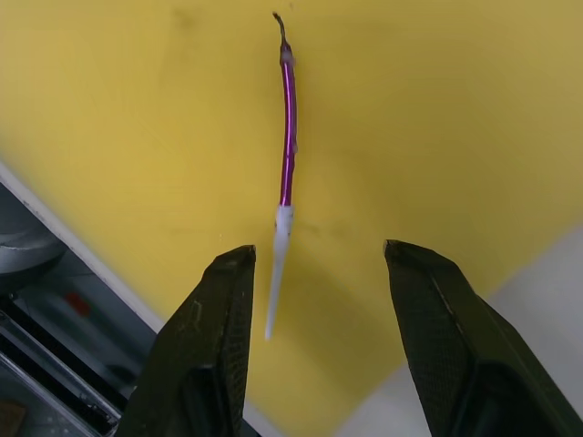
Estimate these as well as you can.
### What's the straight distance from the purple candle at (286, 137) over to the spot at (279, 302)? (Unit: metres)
about 0.06 m

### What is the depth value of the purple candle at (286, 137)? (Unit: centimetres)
about 10 cm

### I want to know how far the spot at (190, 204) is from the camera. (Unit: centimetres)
about 12 cm

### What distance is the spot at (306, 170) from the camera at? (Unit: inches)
about 4 in

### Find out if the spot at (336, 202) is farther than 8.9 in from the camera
no

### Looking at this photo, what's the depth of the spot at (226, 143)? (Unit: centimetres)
about 11 cm

